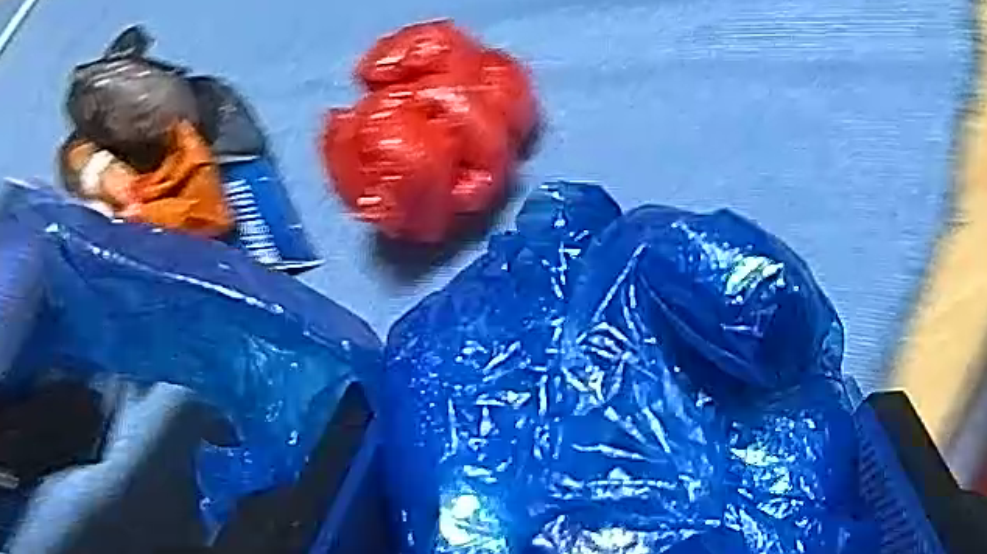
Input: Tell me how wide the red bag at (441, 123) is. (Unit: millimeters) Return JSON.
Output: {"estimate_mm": 51}
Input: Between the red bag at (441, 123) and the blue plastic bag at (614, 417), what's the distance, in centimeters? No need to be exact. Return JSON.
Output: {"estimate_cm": 19}
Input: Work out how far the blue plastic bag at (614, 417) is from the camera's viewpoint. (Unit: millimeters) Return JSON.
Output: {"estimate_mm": 101}
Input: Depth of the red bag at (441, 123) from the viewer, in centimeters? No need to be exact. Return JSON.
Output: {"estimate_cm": 28}
